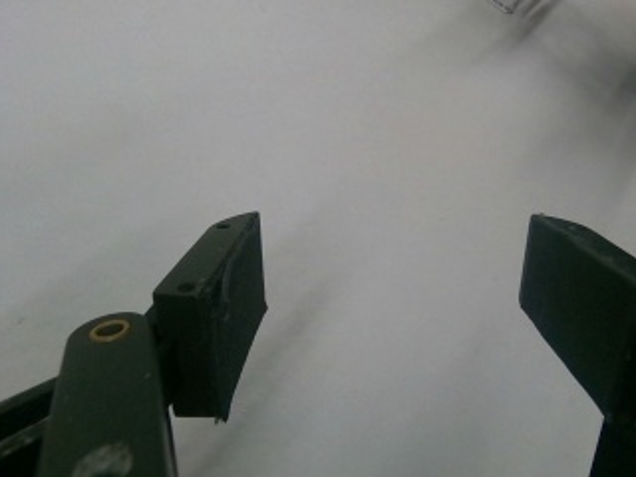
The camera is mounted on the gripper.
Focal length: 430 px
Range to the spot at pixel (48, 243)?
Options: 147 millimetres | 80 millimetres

147 millimetres

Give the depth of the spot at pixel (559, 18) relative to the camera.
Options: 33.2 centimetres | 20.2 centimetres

33.2 centimetres

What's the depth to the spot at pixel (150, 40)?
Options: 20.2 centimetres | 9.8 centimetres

20.2 centimetres

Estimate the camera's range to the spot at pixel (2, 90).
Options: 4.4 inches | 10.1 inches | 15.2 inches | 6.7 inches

6.7 inches

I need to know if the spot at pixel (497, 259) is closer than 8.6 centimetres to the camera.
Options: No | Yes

No

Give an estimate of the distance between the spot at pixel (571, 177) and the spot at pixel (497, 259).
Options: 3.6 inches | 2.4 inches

3.6 inches

